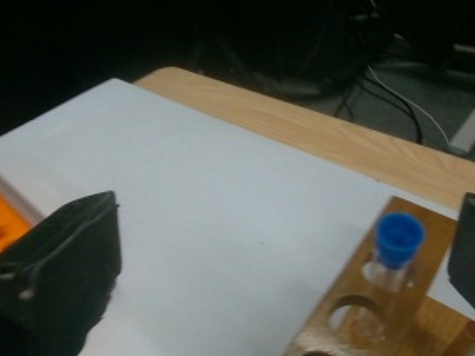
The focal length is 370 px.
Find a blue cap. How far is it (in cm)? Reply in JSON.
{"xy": [398, 229], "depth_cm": 13.2}
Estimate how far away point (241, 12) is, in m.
1.459
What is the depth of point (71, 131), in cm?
43.2
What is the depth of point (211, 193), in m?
0.332
